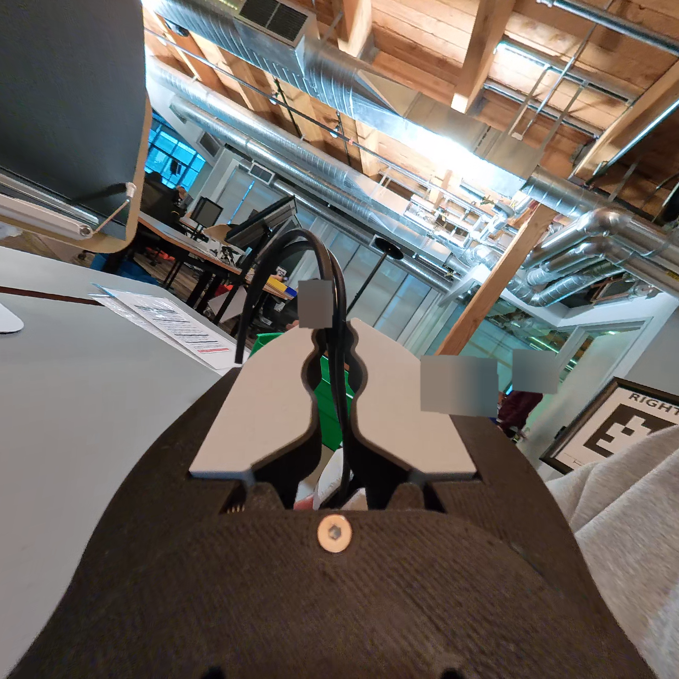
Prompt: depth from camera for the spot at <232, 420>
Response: It's 7.6 cm away.

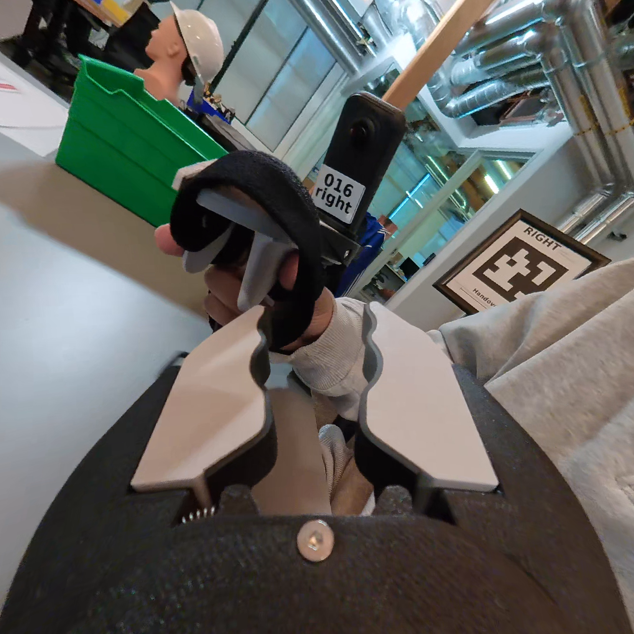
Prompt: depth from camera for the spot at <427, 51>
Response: It's 240.0 cm away.

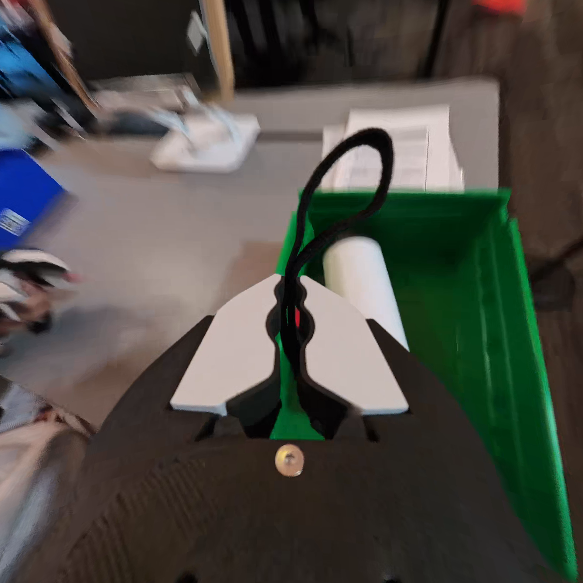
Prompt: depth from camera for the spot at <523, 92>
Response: It's 143.0 cm away.

